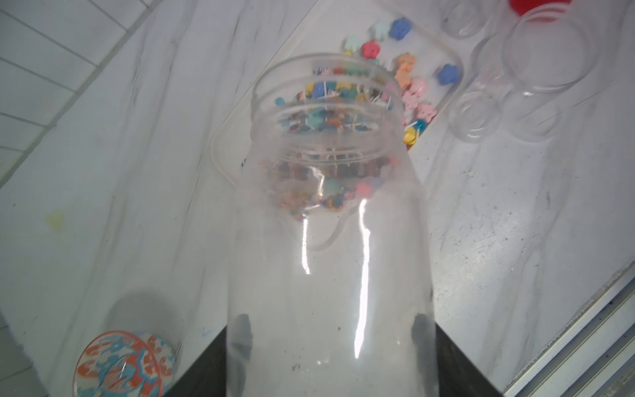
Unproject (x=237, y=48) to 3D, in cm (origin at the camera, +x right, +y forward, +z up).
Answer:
(-13.3, 32.2, 20.5)

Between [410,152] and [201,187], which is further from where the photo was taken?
[201,187]

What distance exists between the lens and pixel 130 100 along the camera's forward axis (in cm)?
34.0

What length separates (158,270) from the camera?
317 millimetres

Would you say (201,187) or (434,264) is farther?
(201,187)

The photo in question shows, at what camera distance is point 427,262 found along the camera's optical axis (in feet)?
0.87

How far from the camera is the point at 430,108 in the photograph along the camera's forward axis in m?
0.28

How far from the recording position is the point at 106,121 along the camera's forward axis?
1.127 ft

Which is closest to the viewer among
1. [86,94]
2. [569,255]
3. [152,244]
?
[569,255]

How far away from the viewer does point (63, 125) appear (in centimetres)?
35.3

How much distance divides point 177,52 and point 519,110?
1.555 feet

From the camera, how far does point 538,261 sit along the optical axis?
0.26m

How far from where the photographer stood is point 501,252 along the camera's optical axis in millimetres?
264

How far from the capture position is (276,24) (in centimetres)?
31.6

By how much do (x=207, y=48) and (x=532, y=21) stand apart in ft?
1.42

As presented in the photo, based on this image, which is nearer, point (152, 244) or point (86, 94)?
point (152, 244)

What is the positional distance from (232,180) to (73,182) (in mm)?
265

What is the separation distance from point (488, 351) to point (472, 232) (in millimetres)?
130

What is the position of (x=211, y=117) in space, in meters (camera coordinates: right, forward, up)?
(-0.170, 0.321, 0.110)

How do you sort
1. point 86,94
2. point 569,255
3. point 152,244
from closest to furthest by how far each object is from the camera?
point 569,255 → point 152,244 → point 86,94

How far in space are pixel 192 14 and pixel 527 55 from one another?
0.46 m

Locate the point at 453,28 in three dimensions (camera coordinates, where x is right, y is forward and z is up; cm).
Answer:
(15.8, 28.5, 20.5)

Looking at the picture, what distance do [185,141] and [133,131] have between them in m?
0.09
